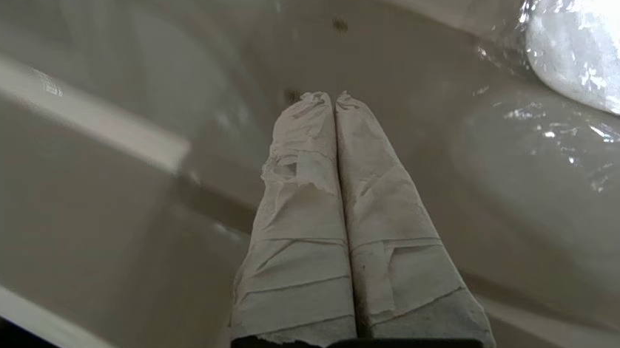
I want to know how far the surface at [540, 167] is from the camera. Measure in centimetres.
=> Approximately 20.1 cm.
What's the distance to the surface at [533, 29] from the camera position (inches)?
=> 8.1 in or so.
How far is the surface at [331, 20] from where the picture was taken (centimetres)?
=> 22.5 cm, roughly.
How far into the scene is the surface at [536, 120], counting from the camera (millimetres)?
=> The depth is 213 mm.
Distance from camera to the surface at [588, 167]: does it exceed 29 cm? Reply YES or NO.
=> NO.
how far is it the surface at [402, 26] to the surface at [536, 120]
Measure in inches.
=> About 3.0 in apart.
